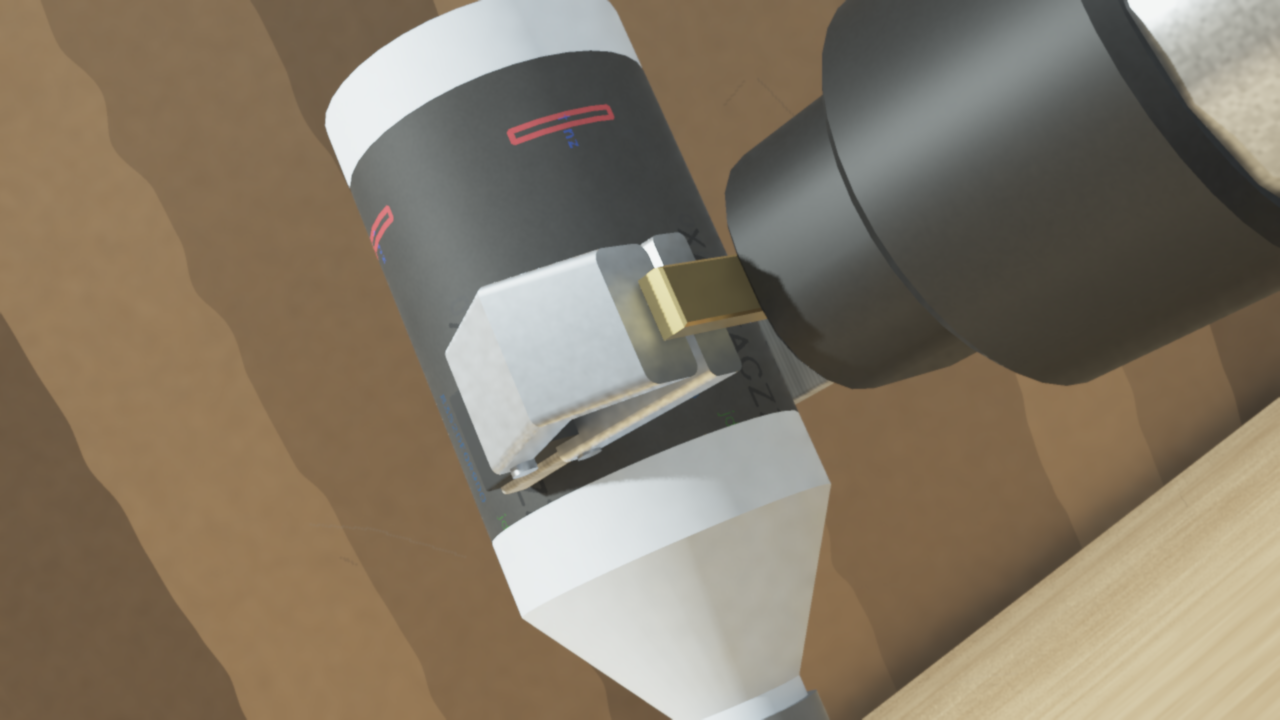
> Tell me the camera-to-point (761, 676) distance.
It's roughly 27.2 centimetres from the lens.
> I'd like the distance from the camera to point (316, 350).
Roughly 40.0 centimetres from the viewpoint.
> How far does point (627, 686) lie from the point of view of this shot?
28.1 centimetres.
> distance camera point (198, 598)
It's about 39.3 centimetres away.
